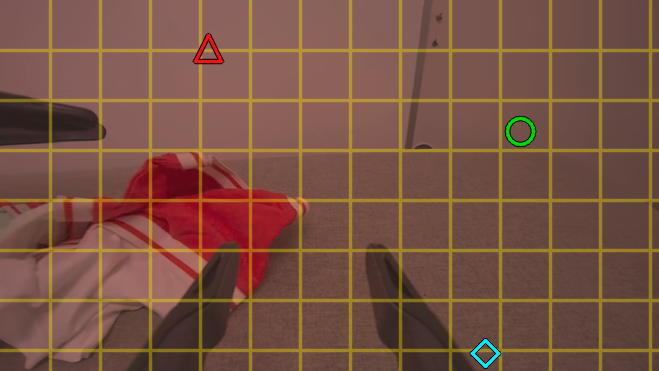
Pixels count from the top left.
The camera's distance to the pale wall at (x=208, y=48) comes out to 511 mm.
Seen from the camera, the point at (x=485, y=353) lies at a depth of 161 mm.
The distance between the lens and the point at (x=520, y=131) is 668 mm.
